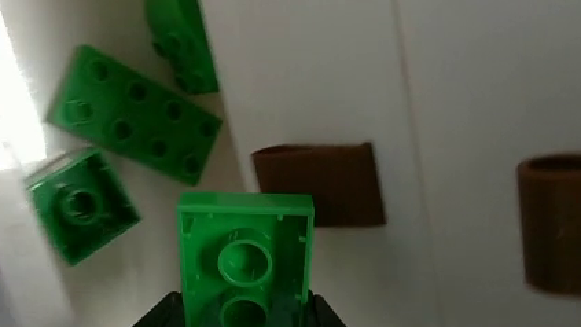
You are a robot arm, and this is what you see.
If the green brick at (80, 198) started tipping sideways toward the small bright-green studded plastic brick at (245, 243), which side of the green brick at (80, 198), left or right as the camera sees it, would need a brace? right
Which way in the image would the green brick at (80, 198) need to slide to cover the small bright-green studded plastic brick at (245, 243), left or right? right
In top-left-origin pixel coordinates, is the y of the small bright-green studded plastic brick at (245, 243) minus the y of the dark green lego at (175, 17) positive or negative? positive
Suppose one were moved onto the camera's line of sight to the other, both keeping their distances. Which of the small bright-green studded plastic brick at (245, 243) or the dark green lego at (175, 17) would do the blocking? the small bright-green studded plastic brick
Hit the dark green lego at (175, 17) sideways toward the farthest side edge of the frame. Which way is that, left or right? right
